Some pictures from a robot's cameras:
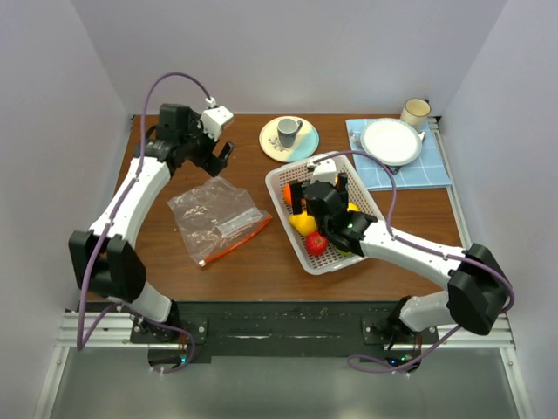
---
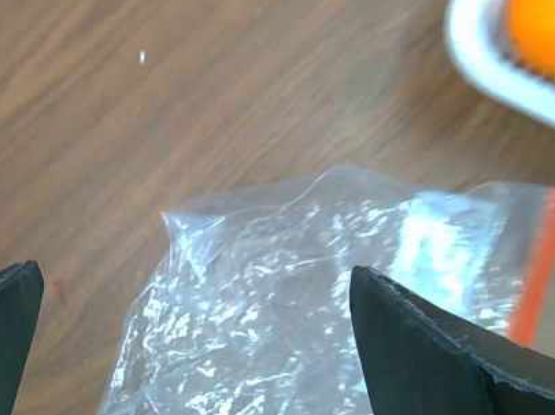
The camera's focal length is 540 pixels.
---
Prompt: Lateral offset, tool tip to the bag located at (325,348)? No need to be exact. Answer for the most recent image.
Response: Right: 8 centimetres

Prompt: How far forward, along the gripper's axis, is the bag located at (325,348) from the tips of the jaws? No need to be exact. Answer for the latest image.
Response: Roughly 7 centimetres

